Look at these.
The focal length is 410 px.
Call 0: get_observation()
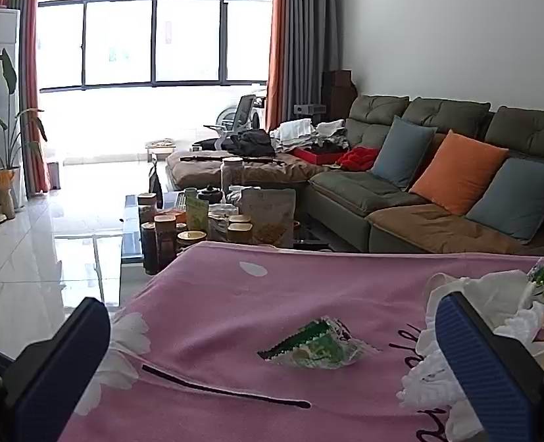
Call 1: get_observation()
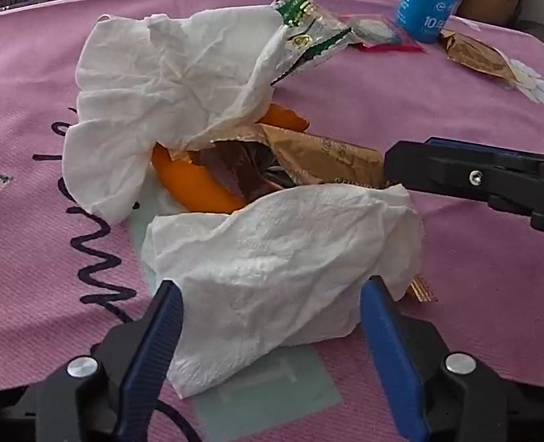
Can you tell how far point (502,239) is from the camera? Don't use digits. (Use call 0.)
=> one hundred thirty-four centimetres
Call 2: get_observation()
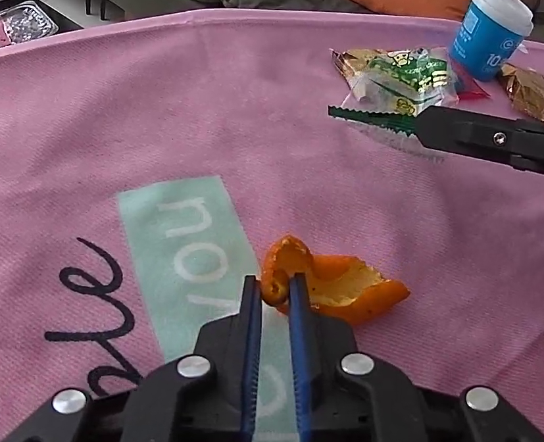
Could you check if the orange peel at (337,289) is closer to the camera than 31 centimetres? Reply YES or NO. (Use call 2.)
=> YES
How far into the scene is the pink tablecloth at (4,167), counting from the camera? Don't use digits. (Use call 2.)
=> fourteen centimetres
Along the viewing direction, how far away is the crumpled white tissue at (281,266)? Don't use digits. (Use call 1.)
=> eleven centimetres
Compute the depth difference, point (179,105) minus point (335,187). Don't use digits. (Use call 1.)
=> three centimetres
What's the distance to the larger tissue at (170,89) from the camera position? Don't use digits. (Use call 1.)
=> fifteen centimetres
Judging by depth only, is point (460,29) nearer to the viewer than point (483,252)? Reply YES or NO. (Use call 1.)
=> NO
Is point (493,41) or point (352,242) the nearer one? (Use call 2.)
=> point (352,242)
